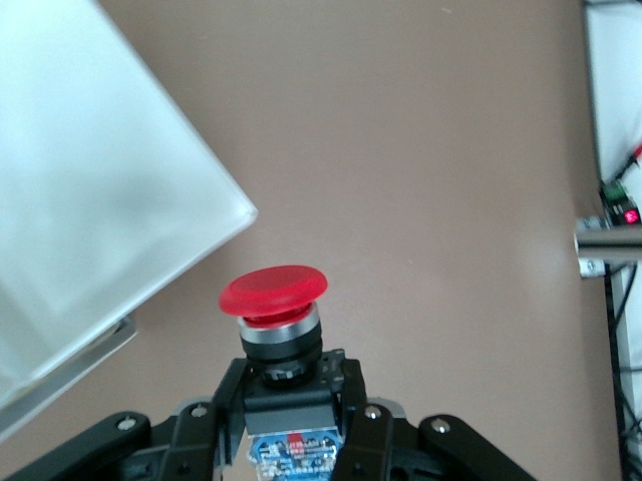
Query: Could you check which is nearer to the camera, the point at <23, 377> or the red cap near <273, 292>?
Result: The red cap near <273, 292>.
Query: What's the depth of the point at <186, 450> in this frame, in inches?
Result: Roughly 4 inches.
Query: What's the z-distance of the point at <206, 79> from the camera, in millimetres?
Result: Estimated at 447 millimetres.
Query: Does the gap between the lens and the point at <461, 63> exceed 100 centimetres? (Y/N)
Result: N.
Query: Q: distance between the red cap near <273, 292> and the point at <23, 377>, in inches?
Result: ~8 inches
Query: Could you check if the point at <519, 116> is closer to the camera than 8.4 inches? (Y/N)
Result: N.
